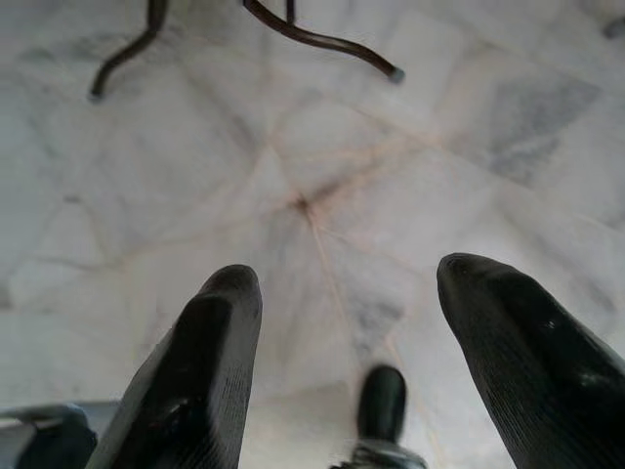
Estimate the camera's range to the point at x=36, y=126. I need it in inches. 34.2 inches
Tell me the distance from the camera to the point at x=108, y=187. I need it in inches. 32.8 inches
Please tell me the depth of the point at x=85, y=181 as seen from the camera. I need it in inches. 33.0 inches
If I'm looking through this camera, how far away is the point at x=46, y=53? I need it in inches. 35.8 inches
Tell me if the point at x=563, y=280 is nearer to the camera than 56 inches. yes
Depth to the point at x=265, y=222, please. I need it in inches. 29.6 inches
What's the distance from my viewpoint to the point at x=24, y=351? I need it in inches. 31.3 inches
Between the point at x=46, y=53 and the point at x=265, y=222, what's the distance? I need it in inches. 26.6 inches
